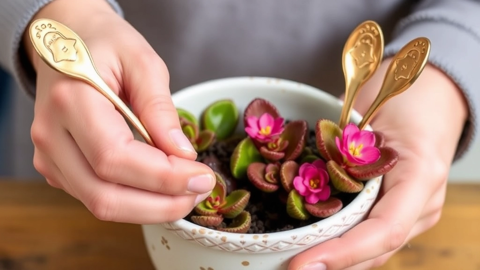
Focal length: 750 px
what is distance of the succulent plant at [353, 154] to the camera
about 0.439m
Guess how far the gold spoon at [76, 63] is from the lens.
about 0.415m
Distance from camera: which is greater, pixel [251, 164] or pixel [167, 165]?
pixel [251, 164]
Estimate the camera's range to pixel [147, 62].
about 0.441m
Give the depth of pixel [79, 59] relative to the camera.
about 0.416m
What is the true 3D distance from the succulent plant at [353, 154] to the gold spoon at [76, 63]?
about 0.168m
